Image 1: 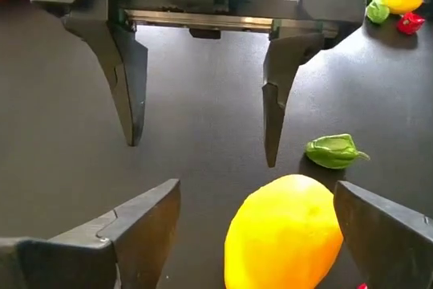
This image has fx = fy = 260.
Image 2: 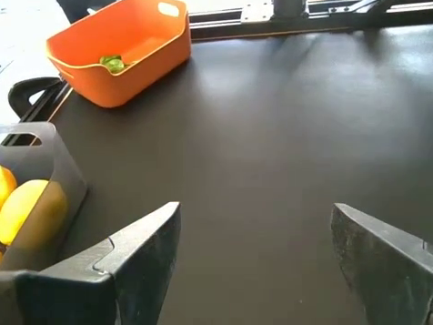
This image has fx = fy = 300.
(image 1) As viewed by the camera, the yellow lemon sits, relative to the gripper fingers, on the right.
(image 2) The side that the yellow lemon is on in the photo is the left.
